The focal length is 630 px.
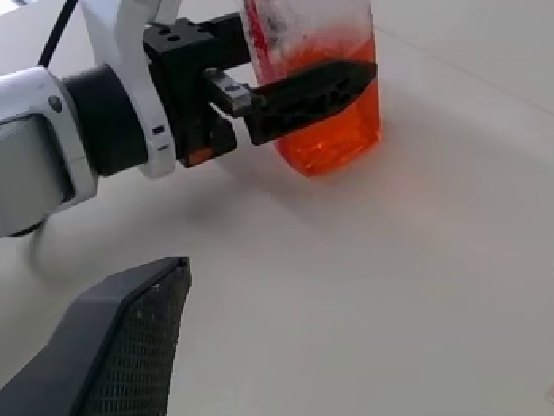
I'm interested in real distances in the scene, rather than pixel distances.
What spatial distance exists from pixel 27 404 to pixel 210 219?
0.27 metres

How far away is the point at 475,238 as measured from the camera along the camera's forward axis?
0.29 meters

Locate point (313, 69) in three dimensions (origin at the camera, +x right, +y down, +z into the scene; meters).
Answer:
(0.017, -0.064, 0.289)

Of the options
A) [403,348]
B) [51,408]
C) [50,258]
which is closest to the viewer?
[51,408]

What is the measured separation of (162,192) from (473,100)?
0.620ft

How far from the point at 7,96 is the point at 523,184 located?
0.792 feet

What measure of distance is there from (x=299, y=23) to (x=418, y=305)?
0.441 ft

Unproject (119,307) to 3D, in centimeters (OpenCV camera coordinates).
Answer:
(-1.9, 1.2, 7.8)

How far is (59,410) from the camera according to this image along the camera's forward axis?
6.2 centimetres

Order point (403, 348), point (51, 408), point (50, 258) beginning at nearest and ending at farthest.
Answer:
point (51, 408), point (403, 348), point (50, 258)

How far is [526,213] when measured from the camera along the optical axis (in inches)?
11.51

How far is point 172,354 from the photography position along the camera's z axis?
9.5cm

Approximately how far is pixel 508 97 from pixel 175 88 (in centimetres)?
19.8

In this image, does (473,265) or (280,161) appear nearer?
(473,265)

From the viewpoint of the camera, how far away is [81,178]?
0.28m

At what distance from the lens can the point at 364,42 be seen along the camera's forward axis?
297 mm

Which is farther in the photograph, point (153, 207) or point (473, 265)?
point (153, 207)

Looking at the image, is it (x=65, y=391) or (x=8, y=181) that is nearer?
(x=65, y=391)

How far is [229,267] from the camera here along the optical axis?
303 millimetres

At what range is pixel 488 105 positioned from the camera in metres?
0.36

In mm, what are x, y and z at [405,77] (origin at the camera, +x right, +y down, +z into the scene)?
(83, -84, 397)

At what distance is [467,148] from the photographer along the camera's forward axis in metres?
0.34

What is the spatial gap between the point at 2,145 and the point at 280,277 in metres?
0.13
